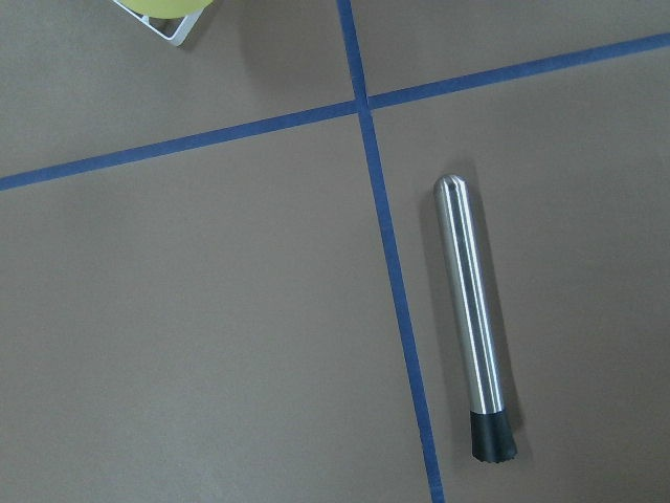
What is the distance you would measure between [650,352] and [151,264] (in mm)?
383

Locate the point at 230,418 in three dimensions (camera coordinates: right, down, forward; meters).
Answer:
(-0.083, 0.130, 0.385)

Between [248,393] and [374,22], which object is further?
[248,393]

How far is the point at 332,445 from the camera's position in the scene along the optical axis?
381mm

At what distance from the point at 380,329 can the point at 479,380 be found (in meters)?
0.080

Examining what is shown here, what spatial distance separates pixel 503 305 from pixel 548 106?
148mm

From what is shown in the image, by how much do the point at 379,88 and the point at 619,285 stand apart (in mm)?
228

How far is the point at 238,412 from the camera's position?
1.259ft

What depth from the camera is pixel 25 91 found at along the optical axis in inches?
14.79

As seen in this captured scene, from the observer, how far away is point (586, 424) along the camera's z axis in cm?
36.7

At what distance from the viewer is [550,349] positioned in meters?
0.364

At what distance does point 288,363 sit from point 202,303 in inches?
3.20

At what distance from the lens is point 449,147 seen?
0.358 m

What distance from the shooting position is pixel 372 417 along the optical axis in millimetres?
377

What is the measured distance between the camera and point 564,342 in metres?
0.363

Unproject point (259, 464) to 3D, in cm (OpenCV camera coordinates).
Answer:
(-6.1, 16.7, 38.6)

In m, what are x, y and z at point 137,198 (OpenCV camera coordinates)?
(-0.153, -0.043, 0.376)

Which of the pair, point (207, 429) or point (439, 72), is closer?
point (439, 72)

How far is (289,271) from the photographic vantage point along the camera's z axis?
1.224 ft

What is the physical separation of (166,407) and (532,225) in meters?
0.314
